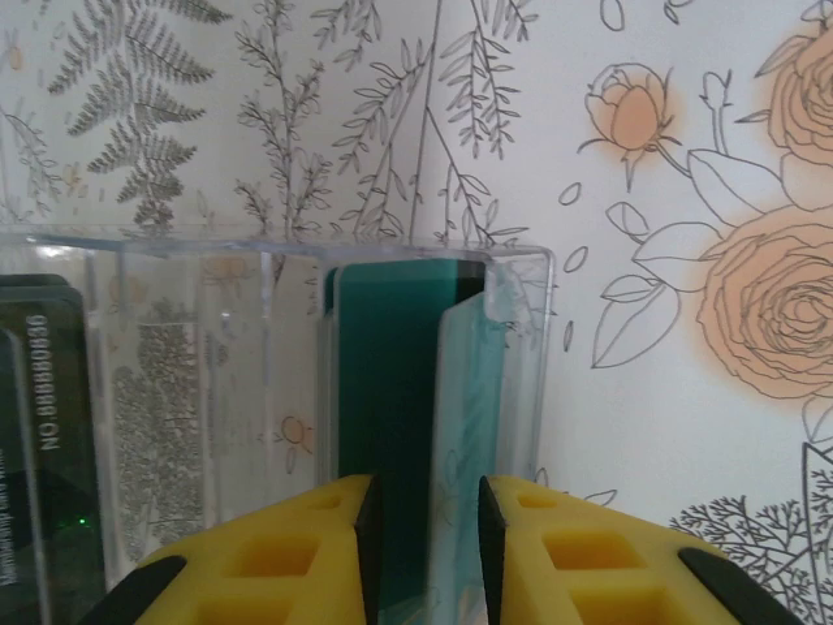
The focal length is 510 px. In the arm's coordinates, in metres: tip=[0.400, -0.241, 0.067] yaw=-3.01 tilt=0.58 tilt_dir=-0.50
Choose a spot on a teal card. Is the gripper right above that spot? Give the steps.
Teal card: at (392, 392)
Where the gripper would land: (450, 480)
Gap right in the image ≈ -0.007 m
Gap up in the image ≈ 0.020 m
Image right, in the arm's axes = (cos(yaw), sin(yaw)) = (cos(-3.01), sin(-3.01)) = (-0.991, -0.131)
Image up, in the arm's axes = (-sin(yaw), cos(yaw)) = (0.131, -0.991)
Move = gap right × image right + gap up × image up = -0.007 × (-0.991, -0.131) + 0.020 × (0.131, -0.991) = (0.010, -0.019) m
Goal = tip + move = (0.400, -0.241) + (0.010, -0.019) = (0.410, -0.260) m
Distance to move = √(0.010² + (-0.019)²) = 0.021 m
Lined up (within 0.02 m)? 0.021 ≥ 0.02, so no
